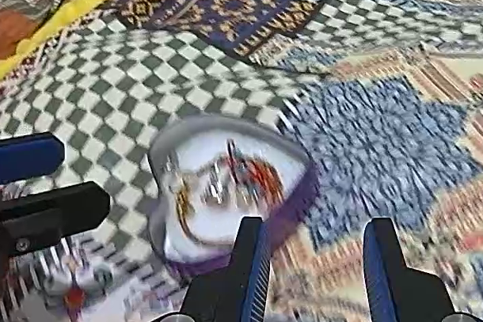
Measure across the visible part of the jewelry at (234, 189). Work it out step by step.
Physical size ≈ 6.3 cm
Opposite edges: (178, 222), (274, 167)
Size in pixels = √((274 - 178)² + (222 - 167)²) = 111 px
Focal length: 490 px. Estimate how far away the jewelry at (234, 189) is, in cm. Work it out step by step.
Distance from the camera = focal length × physical size / size in pixels = 490 × 6.3 / 111 = 27.8 cm
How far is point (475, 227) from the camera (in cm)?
23.7
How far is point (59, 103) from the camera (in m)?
0.341
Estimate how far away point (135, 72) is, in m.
0.361
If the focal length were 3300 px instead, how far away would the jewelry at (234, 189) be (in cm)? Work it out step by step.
Distance from the camera = focal length × physical size / size in pixels = 3300 × 6.3 / 111 = 187.3 cm
